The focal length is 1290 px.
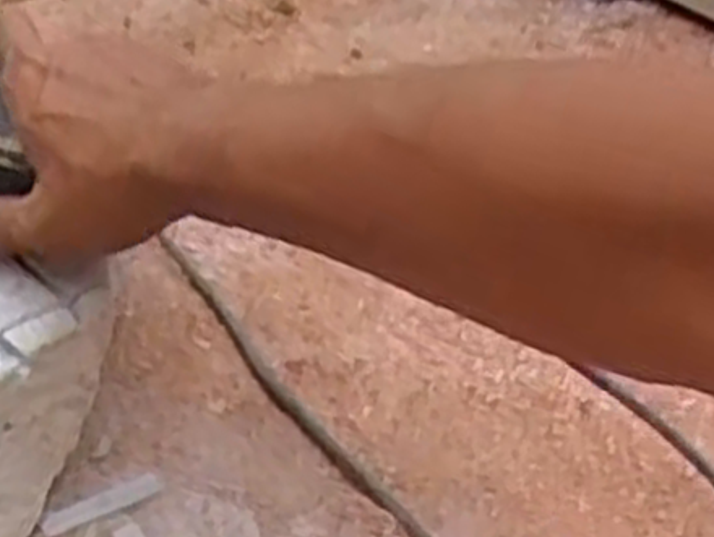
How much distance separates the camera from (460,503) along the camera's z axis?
0.60 meters

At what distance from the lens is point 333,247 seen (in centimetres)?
41.9

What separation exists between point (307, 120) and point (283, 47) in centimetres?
49.3

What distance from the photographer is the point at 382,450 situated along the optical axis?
63.5 centimetres

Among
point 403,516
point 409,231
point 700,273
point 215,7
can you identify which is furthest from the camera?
point 215,7

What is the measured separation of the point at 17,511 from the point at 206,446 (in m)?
0.10

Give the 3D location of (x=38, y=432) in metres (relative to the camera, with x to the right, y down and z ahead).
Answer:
(-0.137, 0.071, 0.561)

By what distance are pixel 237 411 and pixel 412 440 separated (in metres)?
0.09

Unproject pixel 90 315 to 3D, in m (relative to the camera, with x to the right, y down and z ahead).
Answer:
(-0.113, 0.021, 0.558)

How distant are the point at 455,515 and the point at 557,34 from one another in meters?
0.41

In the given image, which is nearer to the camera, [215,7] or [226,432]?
[226,432]

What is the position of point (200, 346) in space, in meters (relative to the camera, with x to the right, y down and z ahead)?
(-0.082, 0.041, 0.682)

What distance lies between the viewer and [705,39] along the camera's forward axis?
0.88 metres

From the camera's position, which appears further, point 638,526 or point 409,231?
point 638,526

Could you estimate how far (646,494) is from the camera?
615mm

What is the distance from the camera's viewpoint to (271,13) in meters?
0.94

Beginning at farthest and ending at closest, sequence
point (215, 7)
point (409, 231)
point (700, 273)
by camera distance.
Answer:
1. point (215, 7)
2. point (409, 231)
3. point (700, 273)

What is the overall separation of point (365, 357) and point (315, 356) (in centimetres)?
2.7

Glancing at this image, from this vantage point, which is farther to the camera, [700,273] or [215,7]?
[215,7]

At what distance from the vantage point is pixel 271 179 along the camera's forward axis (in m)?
0.41

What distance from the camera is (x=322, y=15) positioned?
935 millimetres

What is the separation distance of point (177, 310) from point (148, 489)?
4.66 inches

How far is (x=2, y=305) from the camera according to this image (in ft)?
1.82
